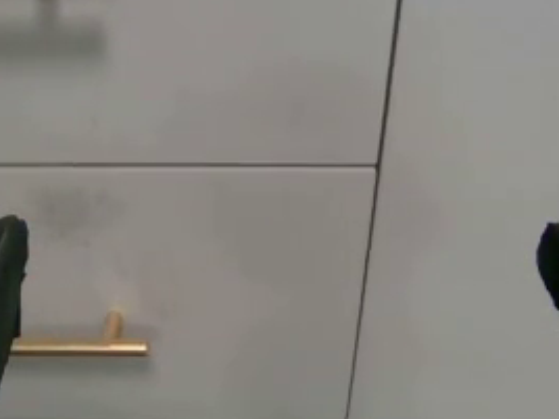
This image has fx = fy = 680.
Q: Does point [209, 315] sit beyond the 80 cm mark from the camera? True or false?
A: false
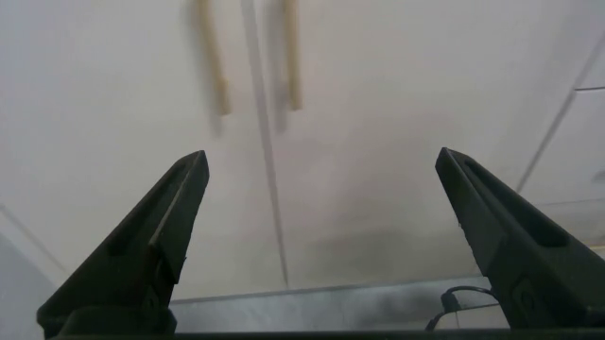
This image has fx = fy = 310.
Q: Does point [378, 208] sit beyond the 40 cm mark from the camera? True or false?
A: true
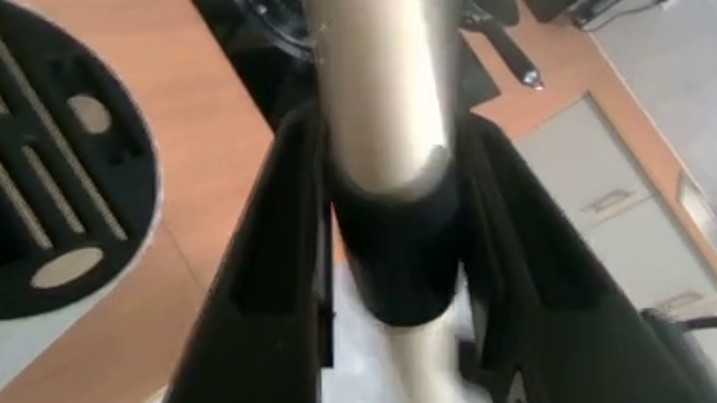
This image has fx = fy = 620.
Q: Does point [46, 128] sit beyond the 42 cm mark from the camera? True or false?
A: false
